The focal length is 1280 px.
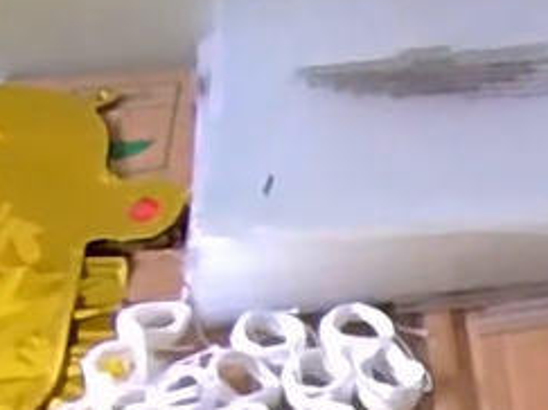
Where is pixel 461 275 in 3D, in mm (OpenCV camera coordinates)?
(75, 28, 508)

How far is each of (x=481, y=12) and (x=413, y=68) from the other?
5.5 centimetres

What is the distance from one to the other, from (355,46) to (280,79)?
0.042 m

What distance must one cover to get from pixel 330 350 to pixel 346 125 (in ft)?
0.398

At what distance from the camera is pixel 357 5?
655mm

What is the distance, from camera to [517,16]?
618 mm

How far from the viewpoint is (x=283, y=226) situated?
1.666 ft

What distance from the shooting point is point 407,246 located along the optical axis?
1.661ft

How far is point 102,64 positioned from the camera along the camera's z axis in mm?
741

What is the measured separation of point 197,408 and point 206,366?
21 mm

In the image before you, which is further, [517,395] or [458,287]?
[458,287]

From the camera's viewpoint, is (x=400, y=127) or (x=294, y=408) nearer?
(x=294, y=408)

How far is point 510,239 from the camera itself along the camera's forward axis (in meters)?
0.502

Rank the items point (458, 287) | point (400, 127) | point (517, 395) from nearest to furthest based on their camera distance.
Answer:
point (517, 395) < point (458, 287) < point (400, 127)

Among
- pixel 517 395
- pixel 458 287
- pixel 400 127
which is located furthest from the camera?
pixel 400 127

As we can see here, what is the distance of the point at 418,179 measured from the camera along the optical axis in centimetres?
52.9

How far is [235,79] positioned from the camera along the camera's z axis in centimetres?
61.5

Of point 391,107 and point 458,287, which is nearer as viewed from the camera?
point 458,287

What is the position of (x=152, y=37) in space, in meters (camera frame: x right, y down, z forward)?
(-0.072, -0.100, 0.769)

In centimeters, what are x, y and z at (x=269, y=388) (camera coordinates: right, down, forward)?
(-0.2, 6.8, 47.4)

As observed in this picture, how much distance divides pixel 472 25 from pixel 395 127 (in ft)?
0.292

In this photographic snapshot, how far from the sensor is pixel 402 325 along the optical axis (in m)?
0.500

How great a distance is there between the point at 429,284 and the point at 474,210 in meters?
0.035
